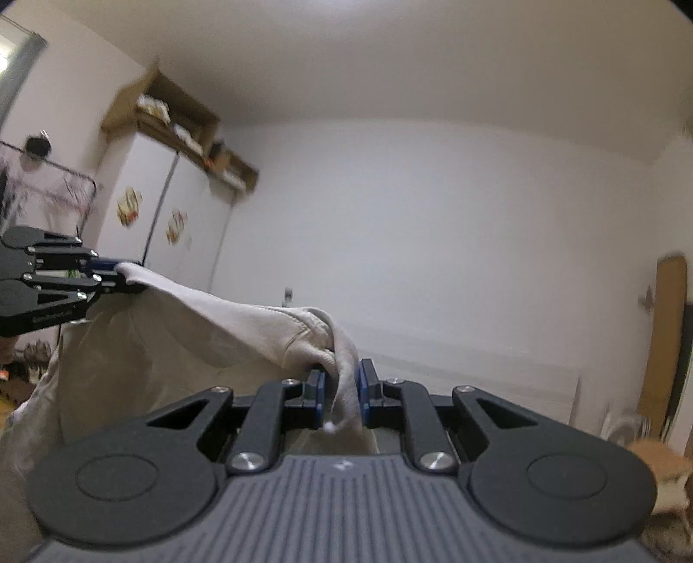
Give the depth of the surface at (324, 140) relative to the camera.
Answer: Around 2.462 m.
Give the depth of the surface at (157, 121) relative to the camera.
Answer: Around 1.738 m.
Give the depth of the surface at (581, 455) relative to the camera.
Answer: Around 0.050 m.
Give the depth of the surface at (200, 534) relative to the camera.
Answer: Around 0.037 m.
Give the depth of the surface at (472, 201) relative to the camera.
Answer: Around 1.966 m.
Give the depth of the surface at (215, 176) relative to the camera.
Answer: Around 2.404 m.
